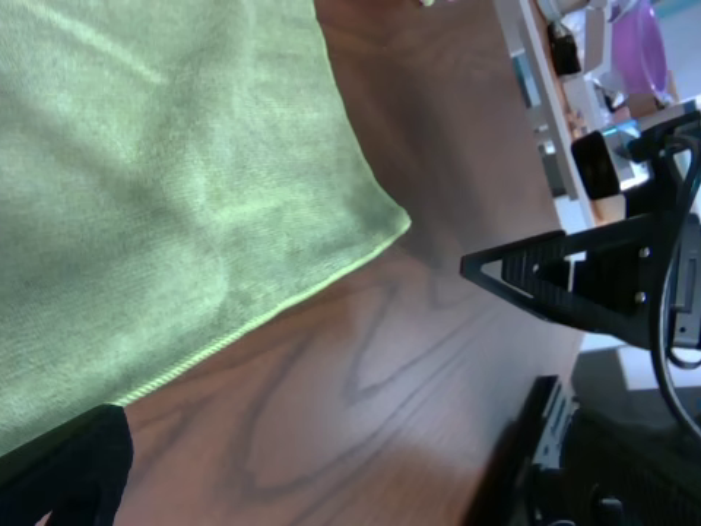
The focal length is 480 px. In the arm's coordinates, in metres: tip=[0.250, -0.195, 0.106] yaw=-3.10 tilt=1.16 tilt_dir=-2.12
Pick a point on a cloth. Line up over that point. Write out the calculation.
Cloth: at (127, 196)
Spot straight below the gripper: (68, 442)
Gap right in the picture ≈ -0.001 m
Gap up in the picture ≈ 0.095 m
Picture right, in the arm's axes = (cos(yaw), sin(yaw)) = (cos(-3.10), sin(-3.10)) = (-0.999, -0.042)
Picture up, in the arm's axes = (-sin(yaw), cos(yaw)) = (0.042, -0.999)
Move = gap right × picture right + gap up × picture up = -0.001 × (-0.999, -0.042) + 0.095 × (0.042, -0.999) = (0.005, -0.095) m
New position = tip + move = (0.250, -0.195) + (0.005, -0.095) = (0.255, -0.290) m
Length of the move = √(0.005² + (-0.095)²) = 0.095 m
Lined up already (within 0.02 m)? 0.095 ≥ 0.02, so no
